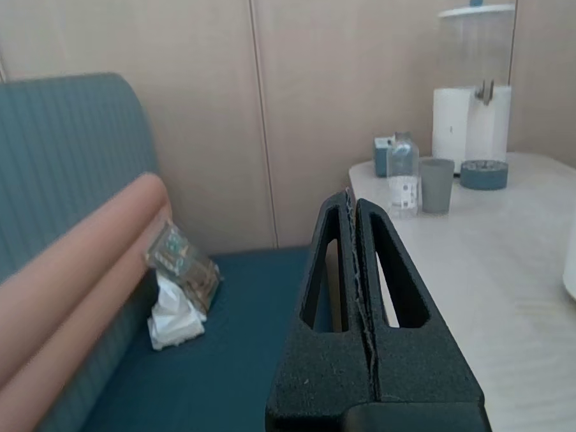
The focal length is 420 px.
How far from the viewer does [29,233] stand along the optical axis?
30.50 inches

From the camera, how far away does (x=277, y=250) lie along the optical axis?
5.081 feet

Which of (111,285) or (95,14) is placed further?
(95,14)

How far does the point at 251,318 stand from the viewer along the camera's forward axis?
117.9cm

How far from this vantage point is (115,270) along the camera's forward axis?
1001 mm

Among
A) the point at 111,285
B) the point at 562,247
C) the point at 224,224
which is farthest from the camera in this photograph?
the point at 224,224

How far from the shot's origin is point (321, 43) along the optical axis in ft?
4.292

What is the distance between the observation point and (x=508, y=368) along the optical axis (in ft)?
1.557

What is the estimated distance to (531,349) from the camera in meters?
0.499

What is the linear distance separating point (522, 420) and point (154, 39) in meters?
1.331

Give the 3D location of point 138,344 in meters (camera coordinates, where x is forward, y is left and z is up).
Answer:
(1.119, 0.397, -0.343)

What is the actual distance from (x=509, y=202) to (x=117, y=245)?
936mm

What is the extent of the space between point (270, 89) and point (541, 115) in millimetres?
913

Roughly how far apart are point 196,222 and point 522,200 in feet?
3.590

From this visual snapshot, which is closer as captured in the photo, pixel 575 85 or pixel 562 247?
pixel 562 247

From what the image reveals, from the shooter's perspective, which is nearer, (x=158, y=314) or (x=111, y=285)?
(x=111, y=285)

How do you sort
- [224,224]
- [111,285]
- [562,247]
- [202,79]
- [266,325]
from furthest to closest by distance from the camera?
[224,224], [202,79], [266,325], [111,285], [562,247]

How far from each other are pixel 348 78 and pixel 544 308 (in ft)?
3.243

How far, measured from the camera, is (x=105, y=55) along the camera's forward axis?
51.52 inches

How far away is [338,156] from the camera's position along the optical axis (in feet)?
4.809

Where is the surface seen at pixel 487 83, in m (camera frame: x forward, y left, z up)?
(1.021, -0.505, 0.335)

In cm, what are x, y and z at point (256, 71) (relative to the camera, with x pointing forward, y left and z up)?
(134.1, 9.9, 46.3)

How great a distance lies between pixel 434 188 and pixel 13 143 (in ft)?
2.732
